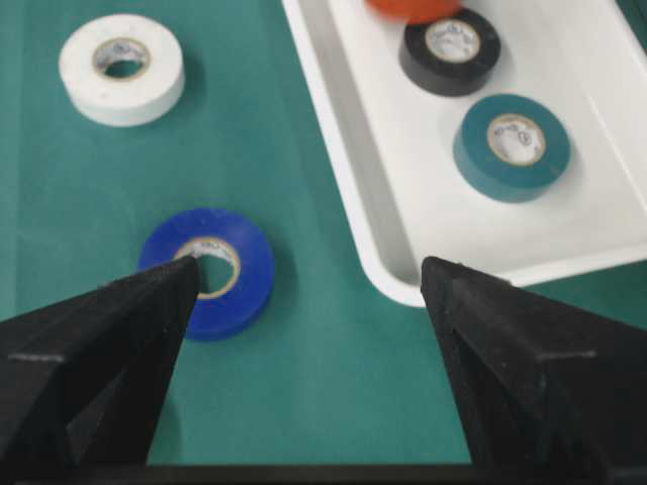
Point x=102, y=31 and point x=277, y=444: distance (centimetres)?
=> ~28.3 centimeters
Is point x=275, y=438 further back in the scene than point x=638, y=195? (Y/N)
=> N
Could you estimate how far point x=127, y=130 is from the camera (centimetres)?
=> Looks like 41.5 centimeters.
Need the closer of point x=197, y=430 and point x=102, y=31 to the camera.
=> Point x=197, y=430 is nearer.
